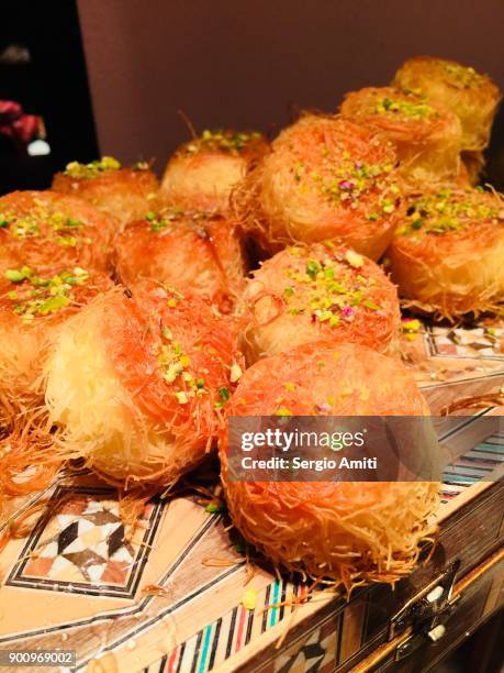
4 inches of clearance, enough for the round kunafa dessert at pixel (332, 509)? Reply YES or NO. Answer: YES
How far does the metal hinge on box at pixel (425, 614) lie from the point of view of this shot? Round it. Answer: 10 inches
